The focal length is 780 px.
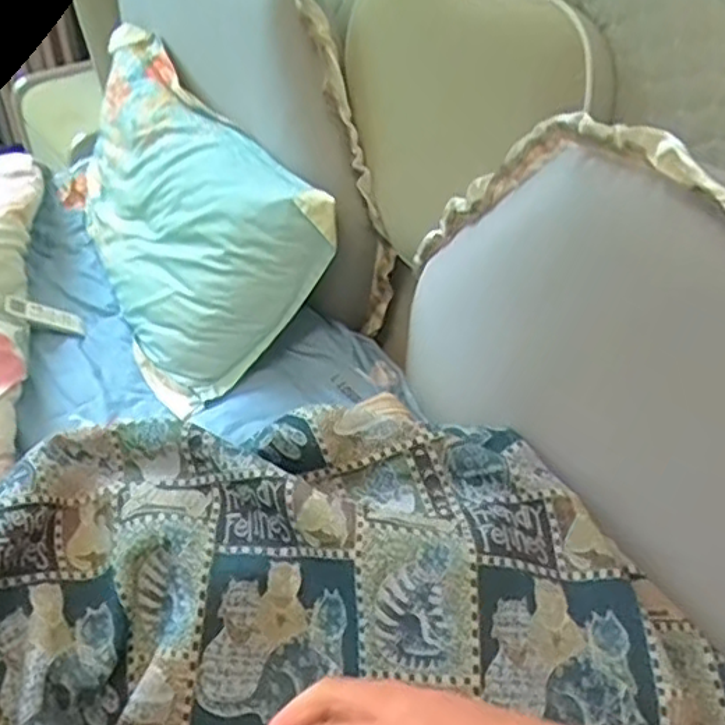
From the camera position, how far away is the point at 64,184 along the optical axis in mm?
1534

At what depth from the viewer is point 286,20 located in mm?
1096

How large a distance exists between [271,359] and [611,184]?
2.079 feet

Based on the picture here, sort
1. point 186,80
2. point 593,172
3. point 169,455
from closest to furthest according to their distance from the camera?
point 593,172
point 169,455
point 186,80

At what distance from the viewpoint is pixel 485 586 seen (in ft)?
2.510

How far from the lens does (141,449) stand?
901 mm

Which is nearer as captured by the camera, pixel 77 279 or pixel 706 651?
pixel 706 651

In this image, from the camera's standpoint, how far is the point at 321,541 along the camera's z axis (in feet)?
2.607

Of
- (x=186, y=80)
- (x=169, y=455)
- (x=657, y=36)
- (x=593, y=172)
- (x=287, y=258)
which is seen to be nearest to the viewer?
(x=593, y=172)

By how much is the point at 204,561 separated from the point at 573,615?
377mm

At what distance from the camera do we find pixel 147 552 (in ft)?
2.711

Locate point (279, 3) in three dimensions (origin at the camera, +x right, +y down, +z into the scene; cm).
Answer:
(-11.7, -50.6, 109.4)

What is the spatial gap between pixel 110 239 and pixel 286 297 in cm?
39.3

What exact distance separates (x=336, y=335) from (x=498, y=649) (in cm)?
59.4

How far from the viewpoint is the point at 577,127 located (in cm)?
71.6

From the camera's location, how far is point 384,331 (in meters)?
1.307

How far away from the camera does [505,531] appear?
81.2 centimetres

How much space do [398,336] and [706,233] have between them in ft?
2.253

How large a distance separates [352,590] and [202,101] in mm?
890

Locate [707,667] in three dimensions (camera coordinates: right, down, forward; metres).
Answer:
(0.345, 0.304, 0.779)

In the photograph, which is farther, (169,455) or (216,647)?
(169,455)

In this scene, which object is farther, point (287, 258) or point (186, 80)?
point (186, 80)

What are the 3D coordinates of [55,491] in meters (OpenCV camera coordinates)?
(-0.344, 0.144, 0.871)
